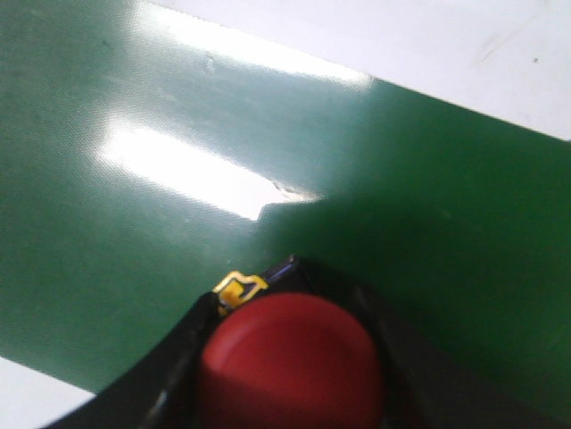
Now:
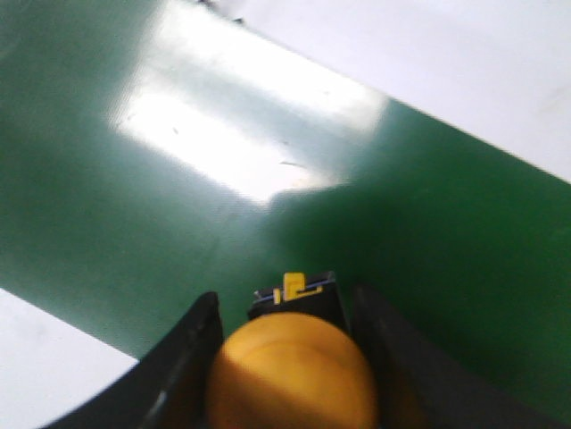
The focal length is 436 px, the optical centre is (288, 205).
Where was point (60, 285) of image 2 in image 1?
out of view
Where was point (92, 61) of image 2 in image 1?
out of view
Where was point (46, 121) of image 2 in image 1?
out of view
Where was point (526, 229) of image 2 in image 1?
[451, 179]
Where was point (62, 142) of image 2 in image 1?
out of view
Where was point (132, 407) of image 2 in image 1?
on the gripper
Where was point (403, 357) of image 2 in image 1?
on the gripper
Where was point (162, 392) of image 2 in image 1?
on the gripper
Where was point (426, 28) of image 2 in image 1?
out of view
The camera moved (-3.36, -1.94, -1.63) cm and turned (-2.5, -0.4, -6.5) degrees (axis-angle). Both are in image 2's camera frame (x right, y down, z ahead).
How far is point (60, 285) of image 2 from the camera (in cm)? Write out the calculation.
Same point in image 1: out of view, so can't triangulate
Estimated depth ≈ 19.4 cm
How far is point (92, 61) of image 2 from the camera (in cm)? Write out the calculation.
Same point in image 1: out of view, so can't triangulate
Estimated depth ≈ 19.0 cm
